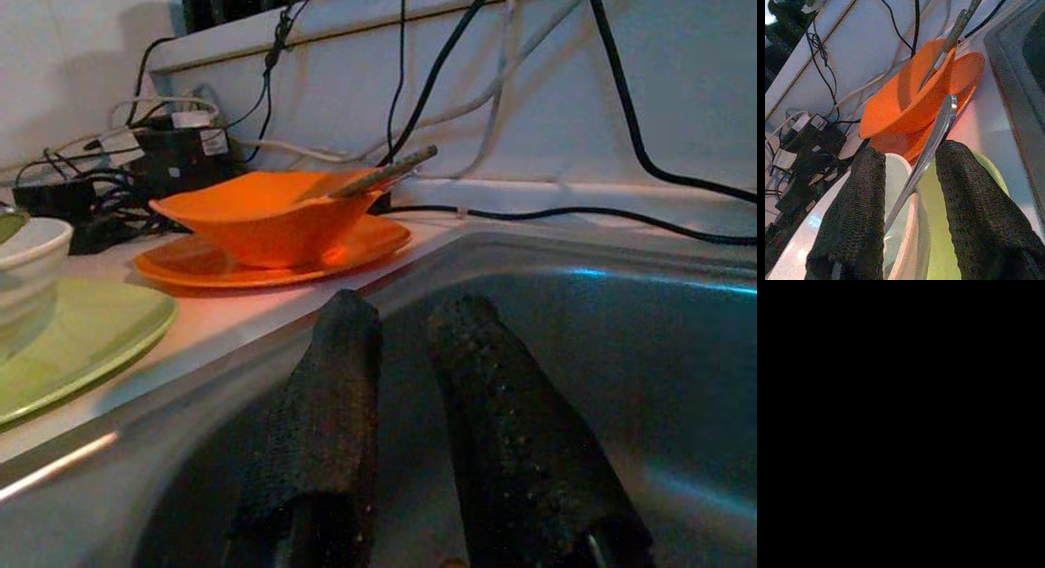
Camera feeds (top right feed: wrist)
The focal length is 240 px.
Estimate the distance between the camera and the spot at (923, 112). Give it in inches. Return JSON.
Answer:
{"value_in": 11.0}
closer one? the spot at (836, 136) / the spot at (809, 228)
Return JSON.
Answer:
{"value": "spot at (809, 228)"}
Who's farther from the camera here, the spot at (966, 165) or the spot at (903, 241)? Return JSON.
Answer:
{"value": "spot at (903, 241)"}
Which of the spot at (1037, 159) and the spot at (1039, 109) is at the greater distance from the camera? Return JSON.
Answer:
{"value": "spot at (1039, 109)"}
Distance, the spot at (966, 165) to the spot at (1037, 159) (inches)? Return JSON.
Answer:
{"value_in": 4.7}
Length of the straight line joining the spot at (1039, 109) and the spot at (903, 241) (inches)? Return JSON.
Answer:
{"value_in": 6.7}
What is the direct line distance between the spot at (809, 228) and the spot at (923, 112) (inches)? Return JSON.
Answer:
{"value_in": 6.8}
